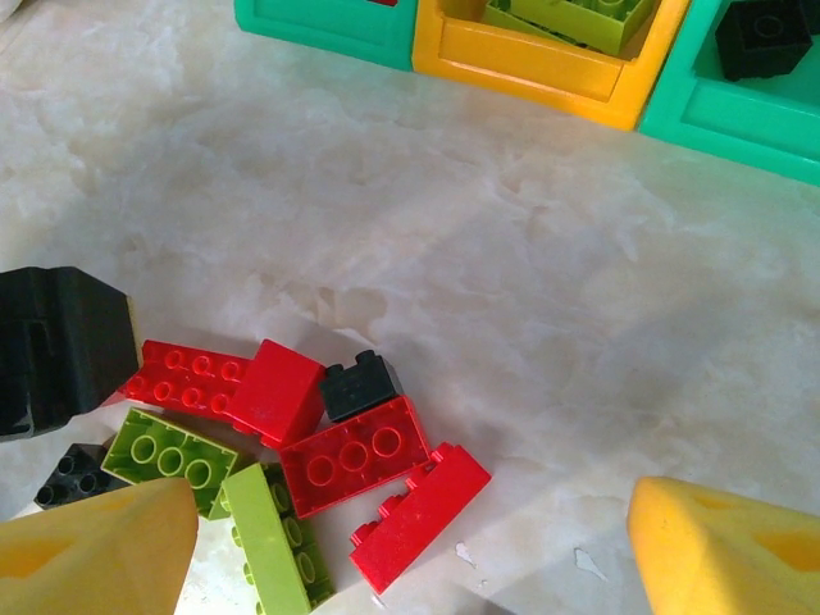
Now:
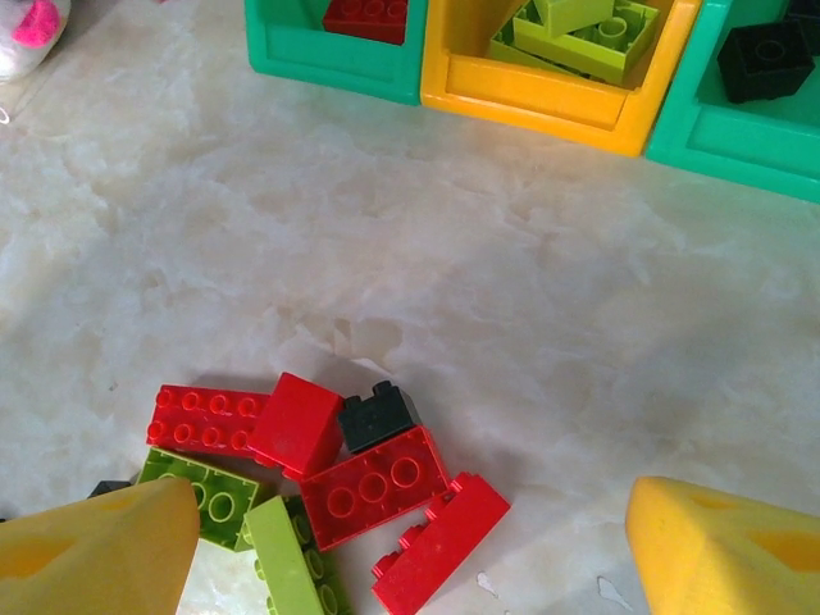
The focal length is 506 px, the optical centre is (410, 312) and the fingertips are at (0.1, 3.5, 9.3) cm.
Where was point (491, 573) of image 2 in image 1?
[470, 543]
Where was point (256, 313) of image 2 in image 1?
[238, 280]
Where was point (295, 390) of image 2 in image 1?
[276, 358]
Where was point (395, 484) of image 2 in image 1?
[376, 454]
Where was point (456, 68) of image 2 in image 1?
[450, 32]
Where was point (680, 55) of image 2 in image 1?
[679, 26]
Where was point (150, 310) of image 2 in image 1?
[128, 275]
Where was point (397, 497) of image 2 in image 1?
[378, 467]
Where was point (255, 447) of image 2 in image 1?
[234, 415]
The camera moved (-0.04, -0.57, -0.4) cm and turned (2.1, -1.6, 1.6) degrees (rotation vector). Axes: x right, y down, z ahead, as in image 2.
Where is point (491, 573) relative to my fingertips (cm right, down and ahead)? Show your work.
In image 1: (470, 543)
Lens distortion: small
With the camera's turn undone = (470, 543) rotated by (-2.1, 1.6, -1.6) degrees = (492, 565)
Shift in y = 565 - 573 = -8 px, too small to triangulate
Estimated depth ≈ 22.2 cm
Right of the camera ≈ 3.6 cm
Down from the camera ≈ 11.6 cm
Offset = (right, down, depth) - fingertips = (3.6, 11.6, 22.2) - (0.1, 3.5, 9.3) = (3.5, 8.1, 12.9) cm
Between the fingers? no
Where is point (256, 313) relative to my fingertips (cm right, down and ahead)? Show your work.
In image 1: (238, 280)
Lens distortion: small
With the camera's turn undone = (238, 280) rotated by (-2.1, 1.6, -1.6) degrees = (253, 303)
Shift in y = 303 - 313 = -10 px
Pixels from centre = 303 - 312 = -9 px
Depth = (focal length × move down - pixels from centre × move ahead) / shift = (506 × (-0.57) - (-9) × (-0.4)) / (-10) = (-288.42 - 3.6) / (-10) = -292.02 / (-10) = 29.2 cm
Right of the camera = (x - centre x) × depth / focal length = (256 - 410) × 29.2 / 506 = -8.9 cm
Down from the camera = (y - centre y) × depth / focal length = (313 - 312) × 29.2 / 506 = 0.1 cm
Offset = (right, down, depth) - fingertips = (-8.9, 0.1, 29.2) - (0.1, 3.5, 9.3) = (-9.0, -3.4, 19.9) cm
Between the fingers? no
